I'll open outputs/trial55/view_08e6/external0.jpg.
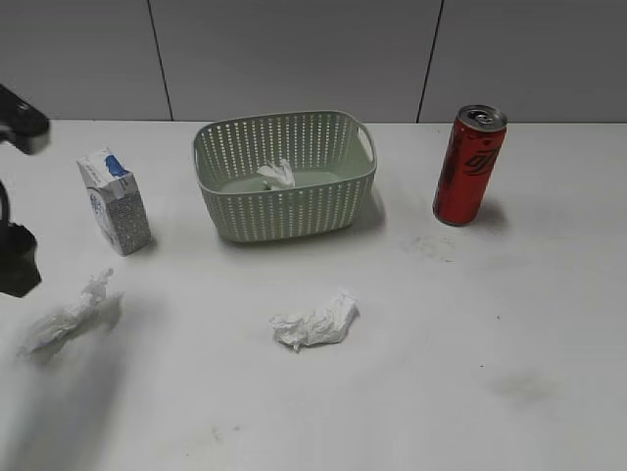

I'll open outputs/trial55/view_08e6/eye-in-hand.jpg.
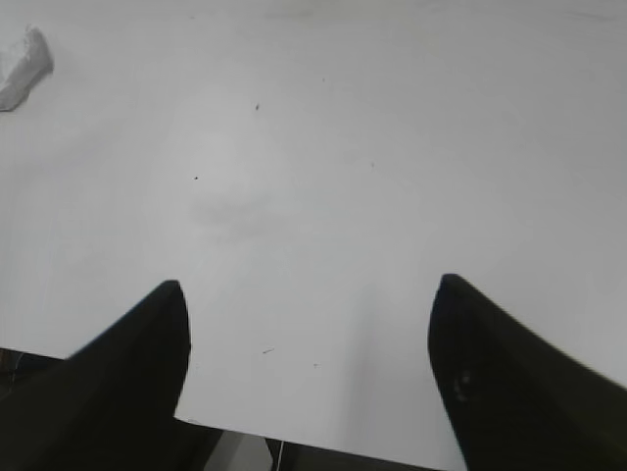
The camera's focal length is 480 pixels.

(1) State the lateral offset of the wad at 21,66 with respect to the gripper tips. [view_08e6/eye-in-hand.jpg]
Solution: left: 0.189 meters
